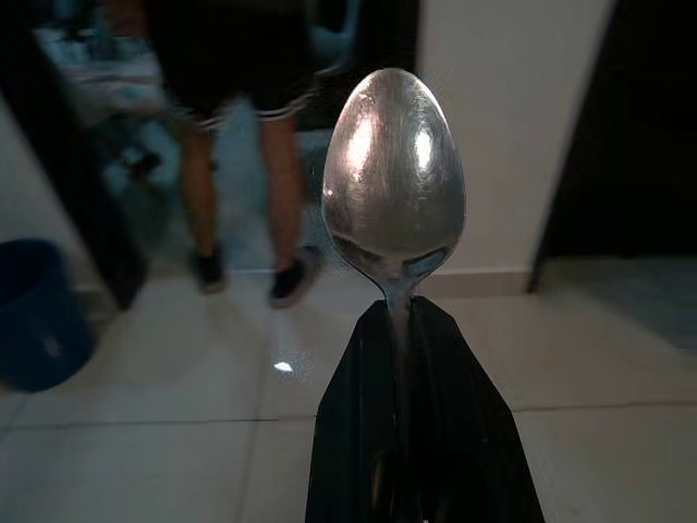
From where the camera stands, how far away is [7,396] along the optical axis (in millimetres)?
1015

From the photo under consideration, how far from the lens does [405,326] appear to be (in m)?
0.091

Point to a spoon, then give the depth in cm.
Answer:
[392, 174], 11.2 cm

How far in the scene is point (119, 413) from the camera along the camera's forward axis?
96.7cm

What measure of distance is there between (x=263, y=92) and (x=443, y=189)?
871 millimetres

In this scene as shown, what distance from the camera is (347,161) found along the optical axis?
4.55 inches

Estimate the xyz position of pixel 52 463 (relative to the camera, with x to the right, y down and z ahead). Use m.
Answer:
(-0.599, 0.418, 0.888)

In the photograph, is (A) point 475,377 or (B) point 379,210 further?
(B) point 379,210

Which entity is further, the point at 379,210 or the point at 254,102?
the point at 254,102

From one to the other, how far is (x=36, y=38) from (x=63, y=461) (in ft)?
2.825

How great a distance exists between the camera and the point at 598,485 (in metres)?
0.815

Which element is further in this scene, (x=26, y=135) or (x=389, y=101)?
(x=26, y=135)

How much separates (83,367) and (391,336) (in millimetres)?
1207

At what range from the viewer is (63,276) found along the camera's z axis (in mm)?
964

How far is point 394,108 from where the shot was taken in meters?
0.116

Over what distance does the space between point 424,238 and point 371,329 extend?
0.034 meters

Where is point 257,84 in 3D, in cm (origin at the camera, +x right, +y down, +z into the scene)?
(-18.6, -34.5, 89.0)

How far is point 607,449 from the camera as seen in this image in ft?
2.798
